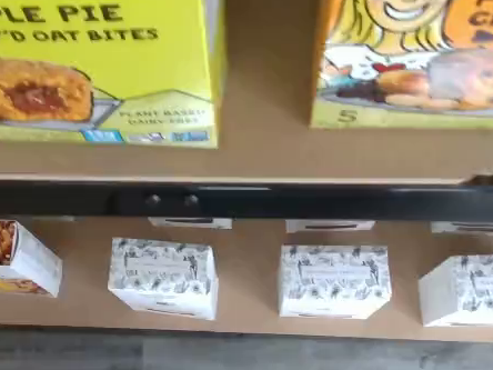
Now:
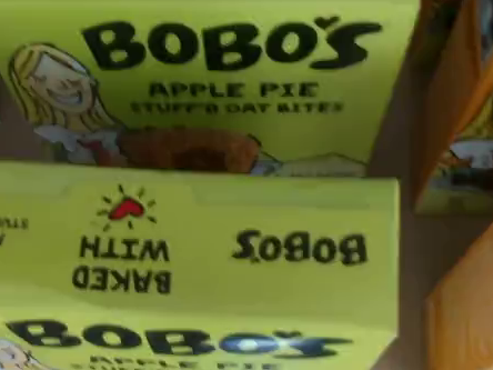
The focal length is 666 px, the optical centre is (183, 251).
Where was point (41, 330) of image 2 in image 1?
out of view
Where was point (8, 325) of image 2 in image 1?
out of view
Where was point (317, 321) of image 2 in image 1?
out of view
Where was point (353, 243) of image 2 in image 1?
out of view
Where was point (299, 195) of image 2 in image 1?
out of view
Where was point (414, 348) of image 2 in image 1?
[304, 82]
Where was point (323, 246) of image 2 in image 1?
out of view
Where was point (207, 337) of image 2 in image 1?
out of view
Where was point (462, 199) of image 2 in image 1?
out of view
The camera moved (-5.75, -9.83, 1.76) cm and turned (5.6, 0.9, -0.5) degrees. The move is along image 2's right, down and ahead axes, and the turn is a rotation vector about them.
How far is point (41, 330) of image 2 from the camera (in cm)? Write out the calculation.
Same point in image 1: out of view, so can't triangulate
Depth ≈ 20.7 cm
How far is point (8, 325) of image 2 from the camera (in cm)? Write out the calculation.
Same point in image 1: out of view, so can't triangulate
Depth ≈ 20.6 cm
